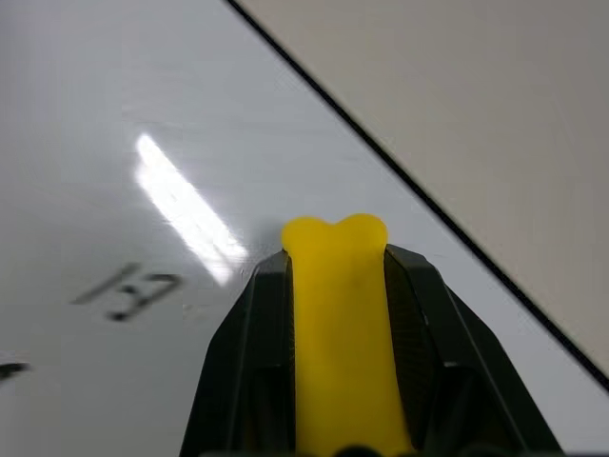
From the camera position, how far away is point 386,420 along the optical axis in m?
0.073

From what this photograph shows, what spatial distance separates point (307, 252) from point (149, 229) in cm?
5.5

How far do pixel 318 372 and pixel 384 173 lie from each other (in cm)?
7.8

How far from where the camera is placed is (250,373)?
60 millimetres

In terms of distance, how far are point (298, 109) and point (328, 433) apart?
0.108 m

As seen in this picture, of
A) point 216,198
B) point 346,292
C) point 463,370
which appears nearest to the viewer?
point 463,370

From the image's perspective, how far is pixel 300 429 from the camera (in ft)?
0.238

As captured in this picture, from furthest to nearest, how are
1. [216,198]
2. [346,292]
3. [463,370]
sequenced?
[216,198]
[346,292]
[463,370]

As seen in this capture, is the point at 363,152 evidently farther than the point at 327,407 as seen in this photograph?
Yes

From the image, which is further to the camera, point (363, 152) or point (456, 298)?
point (363, 152)

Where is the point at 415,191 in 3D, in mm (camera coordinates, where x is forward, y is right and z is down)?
(131, 40, -13)

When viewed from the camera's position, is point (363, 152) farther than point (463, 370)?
Yes

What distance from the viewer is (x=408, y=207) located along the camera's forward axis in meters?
0.129

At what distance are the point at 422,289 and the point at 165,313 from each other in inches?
3.01

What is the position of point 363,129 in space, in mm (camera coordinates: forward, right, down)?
(138, 23, -36)

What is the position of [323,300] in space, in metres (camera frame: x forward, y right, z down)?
(0.089, 0.005, 0.017)

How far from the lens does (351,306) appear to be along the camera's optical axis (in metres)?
0.088

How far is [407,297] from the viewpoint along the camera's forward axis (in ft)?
0.244

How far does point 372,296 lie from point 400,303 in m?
0.011

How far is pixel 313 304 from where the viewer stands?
0.088m

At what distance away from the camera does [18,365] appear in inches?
3.98

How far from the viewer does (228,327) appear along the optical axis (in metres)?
0.069

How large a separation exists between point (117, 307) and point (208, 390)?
0.208 ft
